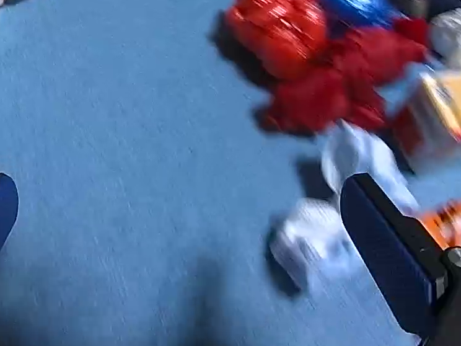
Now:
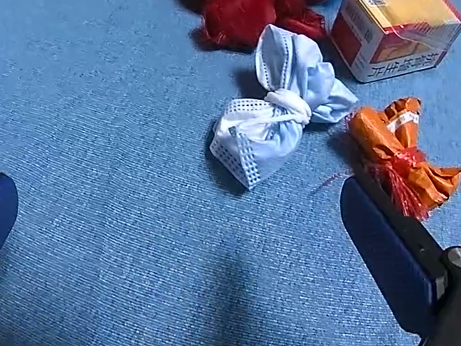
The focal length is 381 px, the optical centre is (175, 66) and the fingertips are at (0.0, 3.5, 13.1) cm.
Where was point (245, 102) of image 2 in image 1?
[312, 206]
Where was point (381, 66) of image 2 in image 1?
[439, 159]
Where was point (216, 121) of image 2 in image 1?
[279, 222]
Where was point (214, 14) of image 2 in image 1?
[283, 98]
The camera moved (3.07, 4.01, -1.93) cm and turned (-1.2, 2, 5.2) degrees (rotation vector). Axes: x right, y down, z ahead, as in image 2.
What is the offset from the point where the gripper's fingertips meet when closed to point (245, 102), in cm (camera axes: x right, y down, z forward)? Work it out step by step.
In image 1: (312, 206)
Lens distortion: too large to triangulate
Depth by eye ≈ 18.8 cm
Right of the camera = (x - centre x) · depth / focal length = (245 - 175) · 18.8 / 381 = 3.5 cm
Down from the camera = (y - centre y) · depth / focal length = (102 - 66) · 18.8 / 381 = 1.8 cm
From the fingertips = (right, down, depth) - fingertips = (3.5, 1.8, 18.8) - (0.0, 3.5, 13.1) = (3.5, -1.7, 5.7) cm
Would the fingertips close on that exact spot? no
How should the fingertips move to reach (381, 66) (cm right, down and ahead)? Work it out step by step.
In image 1: (439, 159)
Lens distortion: too large to triangulate
Depth by eye ≈ 21.3 cm
Right of the camera ≈ 12.9 cm
Down from the camera ≈ 0.0 cm
From the fingertips = (right, down, depth) - fingertips = (12.9, 0.0, 21.3) - (0.0, 3.5, 13.1) = (12.9, -3.5, 8.2) cm
Would the fingertips close on that exact spot? no
